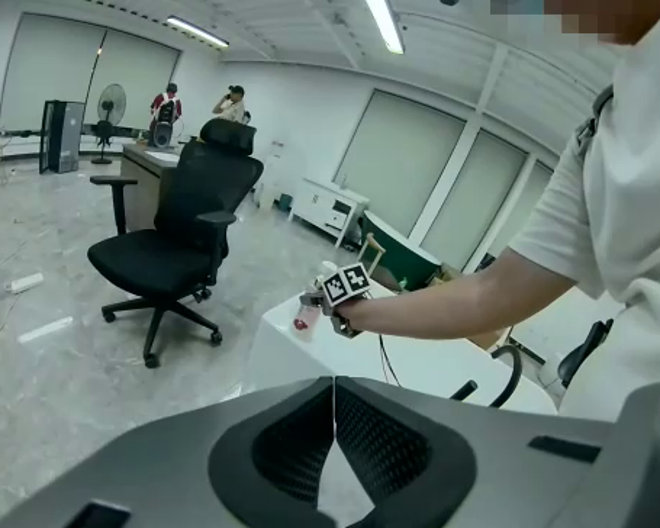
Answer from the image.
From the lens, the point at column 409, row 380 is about 64 cm away.
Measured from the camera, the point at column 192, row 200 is 105 cm away.
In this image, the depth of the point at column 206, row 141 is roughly 106 cm.
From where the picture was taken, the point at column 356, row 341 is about 72 cm away.
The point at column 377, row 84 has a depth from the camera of 285 cm.
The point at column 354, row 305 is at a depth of 45 cm.
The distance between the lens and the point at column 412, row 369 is 69 cm.
